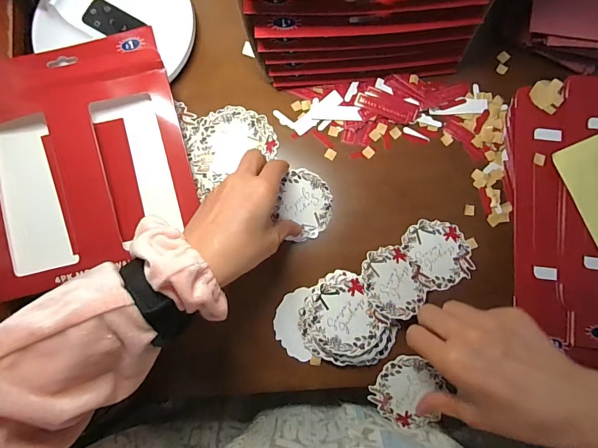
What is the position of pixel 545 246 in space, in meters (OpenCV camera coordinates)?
(0.231, 0.021, 0.342)

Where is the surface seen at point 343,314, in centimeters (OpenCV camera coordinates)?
(4.1, 8.4, 33.6)

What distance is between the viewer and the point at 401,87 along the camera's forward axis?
38.3 centimetres

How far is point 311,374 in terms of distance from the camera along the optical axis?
35.1 centimetres

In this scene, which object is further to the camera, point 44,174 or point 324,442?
point 44,174

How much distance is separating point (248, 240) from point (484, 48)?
330 millimetres

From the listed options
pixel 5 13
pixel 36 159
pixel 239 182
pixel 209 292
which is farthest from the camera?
pixel 5 13

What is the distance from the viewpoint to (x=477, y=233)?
368 mm

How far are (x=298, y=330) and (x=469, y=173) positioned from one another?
0.236m

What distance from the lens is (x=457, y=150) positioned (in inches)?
14.95

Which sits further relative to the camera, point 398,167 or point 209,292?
point 398,167

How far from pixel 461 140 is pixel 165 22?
33.2 cm

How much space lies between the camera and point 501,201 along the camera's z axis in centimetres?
37.3

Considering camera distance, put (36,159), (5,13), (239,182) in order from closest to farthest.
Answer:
(239,182) < (36,159) < (5,13)

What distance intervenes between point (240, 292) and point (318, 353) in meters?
0.095

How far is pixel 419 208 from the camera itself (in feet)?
1.233

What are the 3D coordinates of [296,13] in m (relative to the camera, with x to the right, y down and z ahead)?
(-0.002, -0.175, 0.303)

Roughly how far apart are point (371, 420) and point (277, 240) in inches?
7.83

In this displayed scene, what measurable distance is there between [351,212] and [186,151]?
17.8cm

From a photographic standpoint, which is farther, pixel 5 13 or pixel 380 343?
pixel 5 13

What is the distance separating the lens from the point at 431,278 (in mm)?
360

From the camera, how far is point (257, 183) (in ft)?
0.945

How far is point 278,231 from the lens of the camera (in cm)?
30.9
